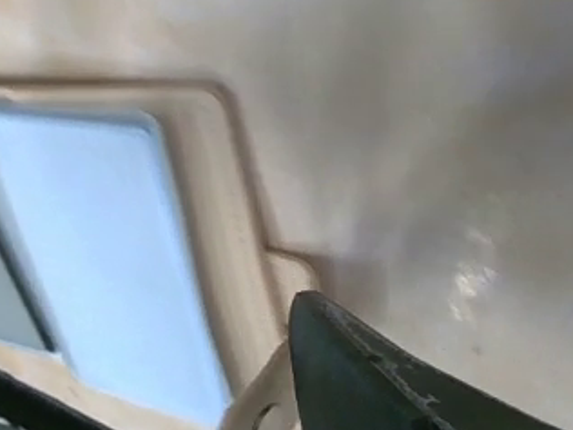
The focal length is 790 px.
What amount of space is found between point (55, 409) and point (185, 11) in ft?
0.679

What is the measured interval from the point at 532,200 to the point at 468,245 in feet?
0.054

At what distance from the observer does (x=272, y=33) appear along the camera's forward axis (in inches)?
5.63

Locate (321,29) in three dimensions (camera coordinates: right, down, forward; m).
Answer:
(0.006, -0.032, 0.138)

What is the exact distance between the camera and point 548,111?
5.13 inches

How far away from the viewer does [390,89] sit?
0.459 ft

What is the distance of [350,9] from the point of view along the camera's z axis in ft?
0.439

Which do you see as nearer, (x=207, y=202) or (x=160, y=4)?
(x=160, y=4)

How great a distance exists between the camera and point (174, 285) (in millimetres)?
190

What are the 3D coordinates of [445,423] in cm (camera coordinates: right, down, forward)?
(1.7, 2.2, 8.9)

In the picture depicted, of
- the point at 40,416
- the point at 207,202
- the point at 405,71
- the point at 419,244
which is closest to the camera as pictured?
the point at 405,71

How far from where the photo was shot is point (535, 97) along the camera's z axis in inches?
5.11

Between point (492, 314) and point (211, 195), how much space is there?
63mm

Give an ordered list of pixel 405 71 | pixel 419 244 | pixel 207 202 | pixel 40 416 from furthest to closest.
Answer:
pixel 40 416 > pixel 207 202 > pixel 419 244 > pixel 405 71

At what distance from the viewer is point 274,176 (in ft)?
0.541

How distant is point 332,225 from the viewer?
166mm

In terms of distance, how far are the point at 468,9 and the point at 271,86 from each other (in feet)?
0.132

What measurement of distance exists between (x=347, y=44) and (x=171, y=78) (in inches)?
1.61

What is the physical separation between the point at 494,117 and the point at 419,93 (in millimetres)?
12

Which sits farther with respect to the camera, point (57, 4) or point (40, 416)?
point (40, 416)

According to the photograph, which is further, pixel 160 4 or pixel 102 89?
pixel 102 89

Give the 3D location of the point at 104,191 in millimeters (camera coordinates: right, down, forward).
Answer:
(-43, -6, 180)

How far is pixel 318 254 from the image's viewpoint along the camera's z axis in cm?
17.3
